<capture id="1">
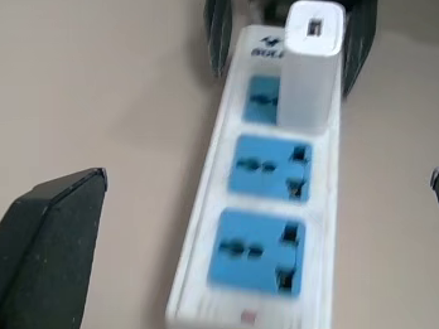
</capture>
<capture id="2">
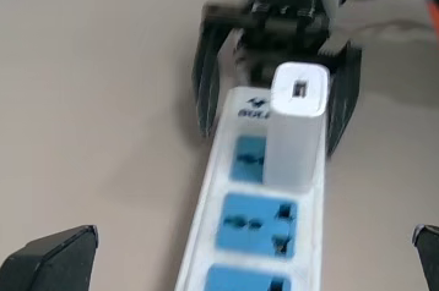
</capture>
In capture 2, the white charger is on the right.
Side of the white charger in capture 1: right.
